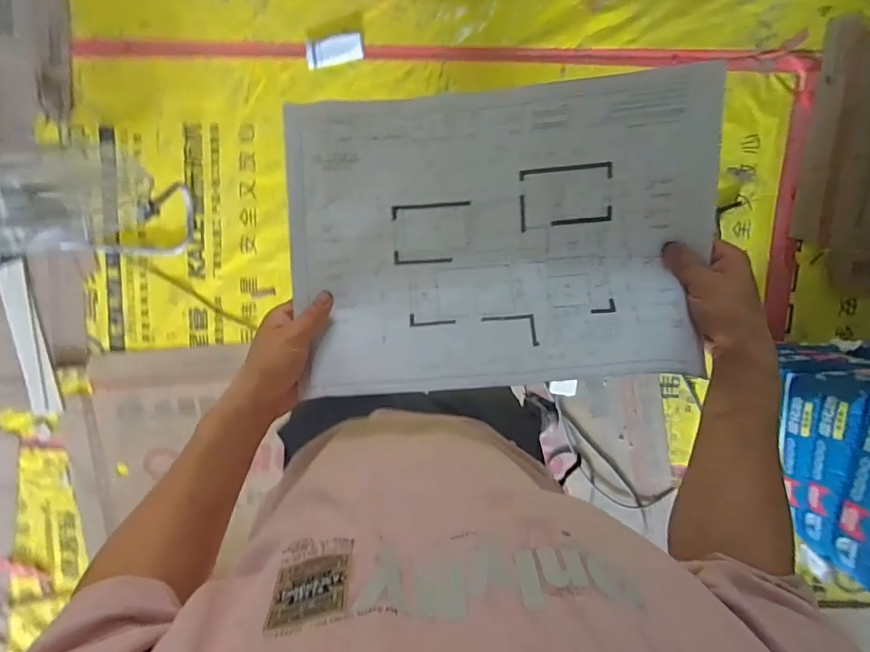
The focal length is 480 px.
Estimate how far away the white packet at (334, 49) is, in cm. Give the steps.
Endpoints: (305, 56), (363, 44)
Actual span ≈ 16.6 cm
Apparent span = √((363 - 305)² + (56 - 44)²) = 59 px
Distance = focal length · actual span / apparent span = 480 · 16.6 / 59 = 135.1 cm
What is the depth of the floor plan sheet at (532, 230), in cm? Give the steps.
Endpoints: (290, 225), (716, 227)
Actual span ≈ 41.3 cm
Apparent span = √((716 - 290)² + (227 - 225)²) = 426 px
Distance = focal length · actual span / apparent span = 480 · 41.3 / 426 = 46.5 cm
